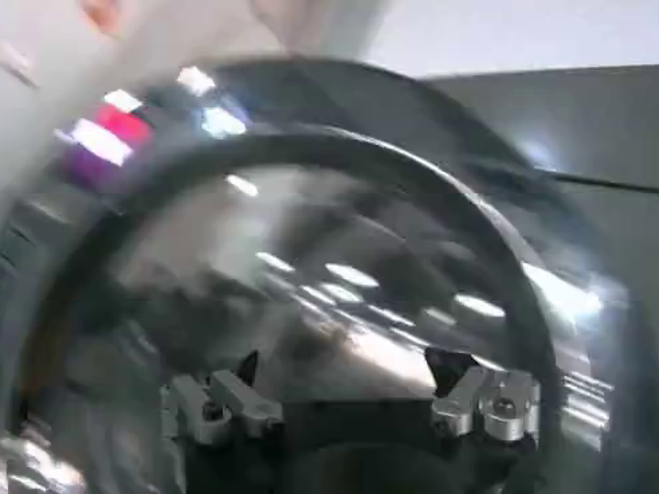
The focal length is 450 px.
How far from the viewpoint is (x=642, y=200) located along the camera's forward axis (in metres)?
0.428

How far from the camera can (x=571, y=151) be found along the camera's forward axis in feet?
1.580

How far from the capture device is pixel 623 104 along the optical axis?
0.468 meters

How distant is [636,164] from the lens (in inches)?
17.32

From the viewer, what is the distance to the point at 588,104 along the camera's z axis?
19.22 inches

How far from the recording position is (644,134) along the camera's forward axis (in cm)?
44.6

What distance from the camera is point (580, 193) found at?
46.2 centimetres

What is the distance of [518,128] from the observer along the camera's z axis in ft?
1.723
